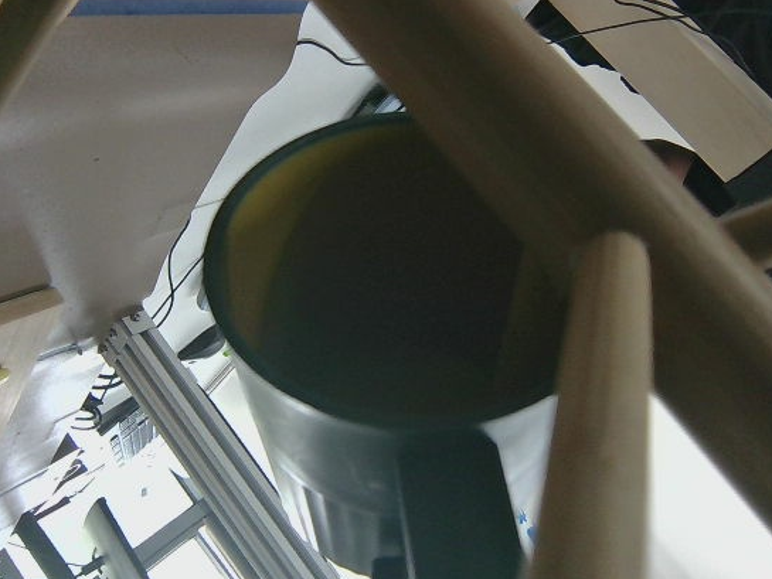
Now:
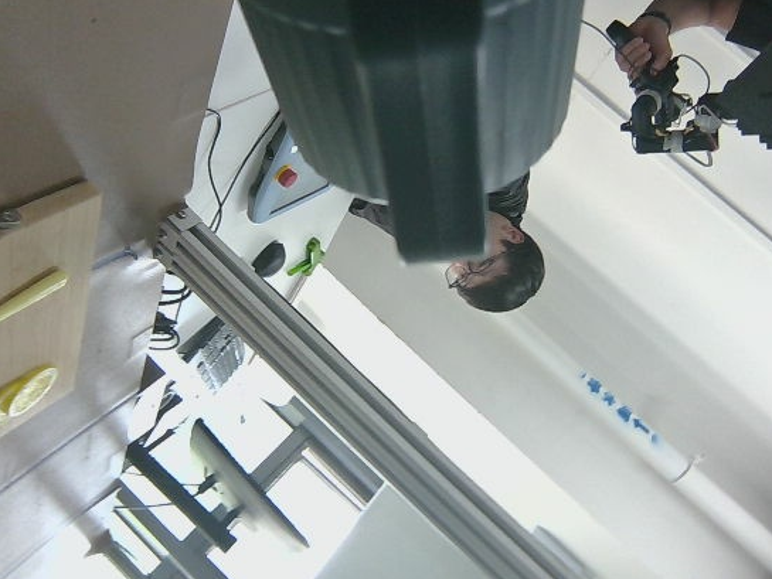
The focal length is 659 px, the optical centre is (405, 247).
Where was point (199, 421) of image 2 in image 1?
[100, 500]
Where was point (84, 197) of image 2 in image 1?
[46, 305]
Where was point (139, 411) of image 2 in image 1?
[41, 483]
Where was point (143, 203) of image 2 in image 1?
[101, 304]
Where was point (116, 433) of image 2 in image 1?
[12, 509]
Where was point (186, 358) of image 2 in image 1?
[102, 431]
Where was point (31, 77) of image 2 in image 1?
[25, 204]
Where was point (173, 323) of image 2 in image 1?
[99, 403]
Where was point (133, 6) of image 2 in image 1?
[137, 149]
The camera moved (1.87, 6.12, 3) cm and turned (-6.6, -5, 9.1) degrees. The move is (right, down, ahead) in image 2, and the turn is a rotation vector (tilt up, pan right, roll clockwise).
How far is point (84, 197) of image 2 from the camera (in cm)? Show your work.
Same point in image 1: (46, 305)
Lens distortion: small
Without the rotation = (46, 305) rotated by (6.6, 5, -9.1) degrees = (127, 277)
Parallax in y = 277 - 197 = 80 px
Pixels from centre = 277 - 247 = 30 px
Depth = (focal length * move down - pixels from centre * move ahead) / parallax = (659 * 6.12 - 30 * 3) / 80 = (4033.08 - 90) / 80 = 3943.08 / 80 = 49.3 cm
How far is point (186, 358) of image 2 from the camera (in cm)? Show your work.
Same point in image 1: (102, 431)
Lens distortion: small
Without the rotation = (102, 431) rotated by (6.6, 5, -9.1) degrees = (201, 385)
Parallax in y = 385 - 358 = 27 px
Pixels from centre = 385 - 247 = 138 px
Depth = (focal length * move down - pixels from centre * move ahead) / parallax = (659 * 6.12 - 138 * 3) / 27 = (4033.08 - 414) / 27 = 3619.08 / 27 = 134.0 cm
